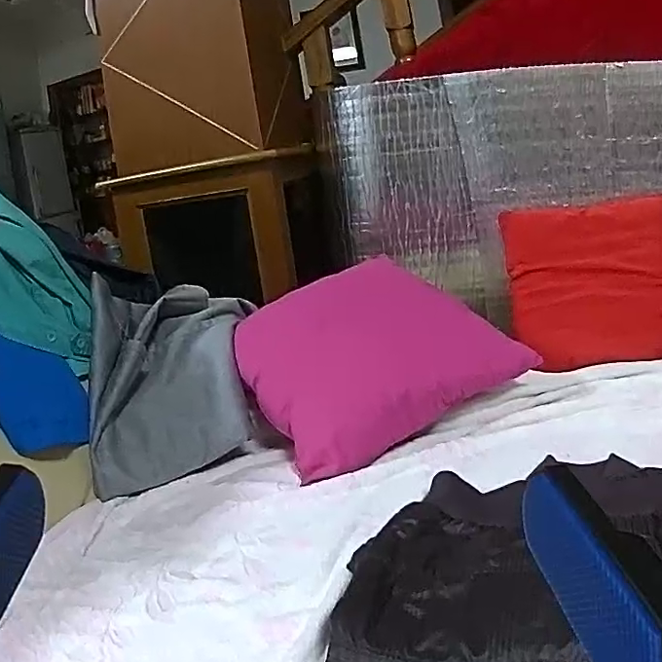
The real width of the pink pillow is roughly 358 millimeters.
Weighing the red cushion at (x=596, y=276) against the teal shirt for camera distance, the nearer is the teal shirt.
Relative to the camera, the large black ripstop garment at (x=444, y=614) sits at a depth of 435 millimeters.
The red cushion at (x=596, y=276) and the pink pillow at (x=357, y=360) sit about 595 millimeters from each other.
